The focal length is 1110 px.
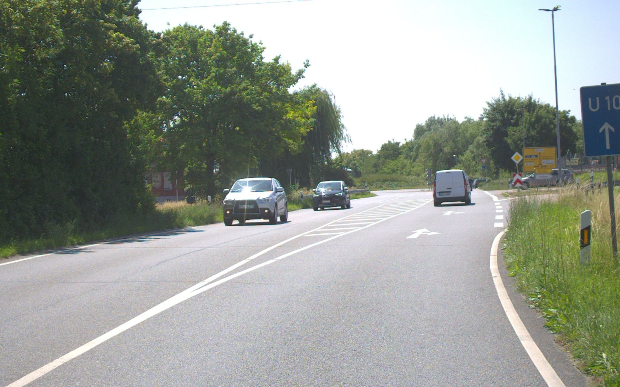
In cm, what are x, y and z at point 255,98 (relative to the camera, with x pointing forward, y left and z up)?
(6603, 314, 541)

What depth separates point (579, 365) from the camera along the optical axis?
859 cm

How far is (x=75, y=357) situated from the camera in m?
9.07

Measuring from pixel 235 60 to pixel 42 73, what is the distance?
42108 millimetres

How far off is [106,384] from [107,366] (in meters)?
0.70

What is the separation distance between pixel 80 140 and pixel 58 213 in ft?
9.33

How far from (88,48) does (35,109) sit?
2.45m

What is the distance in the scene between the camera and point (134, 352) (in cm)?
937

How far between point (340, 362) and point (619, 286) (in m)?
3.91

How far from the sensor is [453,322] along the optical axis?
1116 cm

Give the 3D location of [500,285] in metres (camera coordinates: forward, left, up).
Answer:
(14.84, -2.59, -1.28)

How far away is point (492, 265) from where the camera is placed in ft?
57.6

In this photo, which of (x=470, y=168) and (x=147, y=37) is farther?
(x=470, y=168)

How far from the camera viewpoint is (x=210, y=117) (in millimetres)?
71506

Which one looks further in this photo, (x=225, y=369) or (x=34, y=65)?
(x=34, y=65)

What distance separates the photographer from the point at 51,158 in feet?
94.9

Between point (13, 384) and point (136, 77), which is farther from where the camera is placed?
point (136, 77)

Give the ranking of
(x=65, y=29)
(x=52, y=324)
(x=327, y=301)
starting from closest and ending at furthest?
(x=52, y=324) < (x=327, y=301) < (x=65, y=29)

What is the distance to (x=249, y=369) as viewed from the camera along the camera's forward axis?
862 centimetres

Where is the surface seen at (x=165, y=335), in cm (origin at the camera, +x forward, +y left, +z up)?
(1026, 132, -135)

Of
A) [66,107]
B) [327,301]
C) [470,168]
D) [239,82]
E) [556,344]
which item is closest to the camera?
[556,344]

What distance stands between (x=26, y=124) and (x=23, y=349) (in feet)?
56.6

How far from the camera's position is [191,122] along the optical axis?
6827 centimetres
